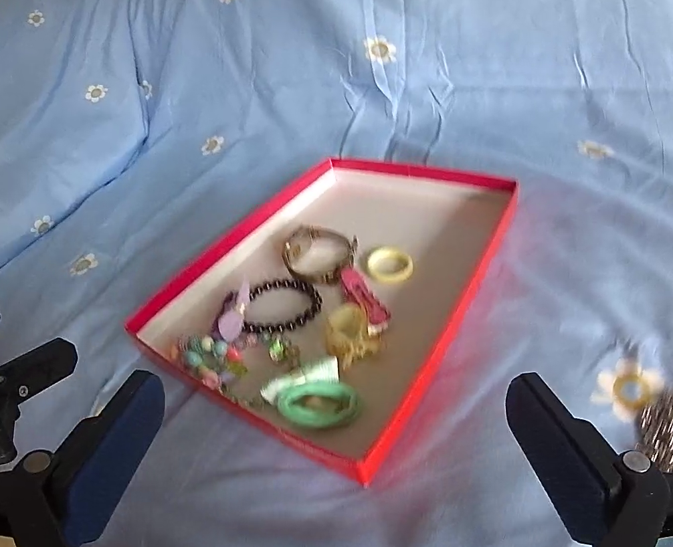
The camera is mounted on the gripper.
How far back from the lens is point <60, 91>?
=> 67.6 cm
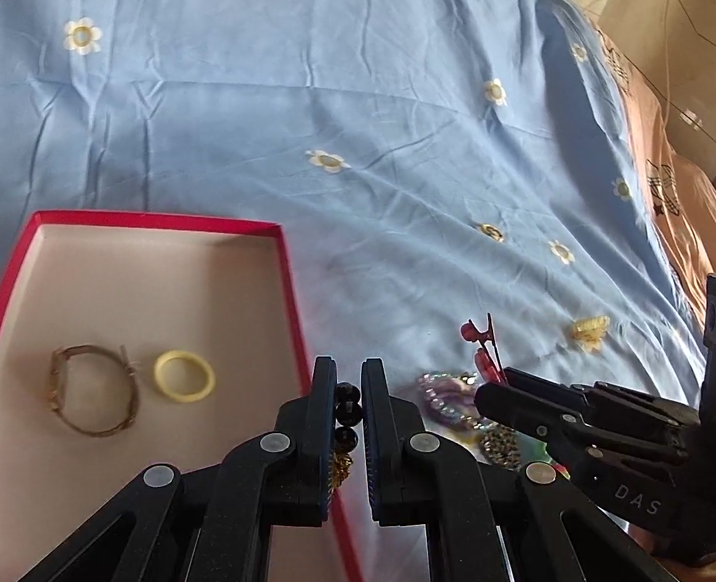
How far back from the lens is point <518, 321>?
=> 34.8 cm
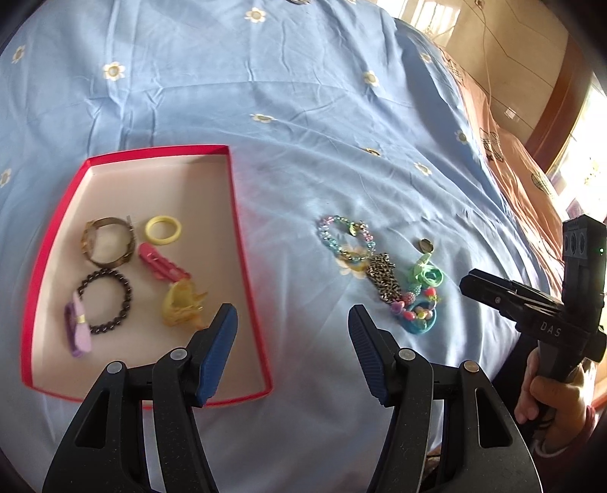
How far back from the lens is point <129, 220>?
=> 19.8 cm
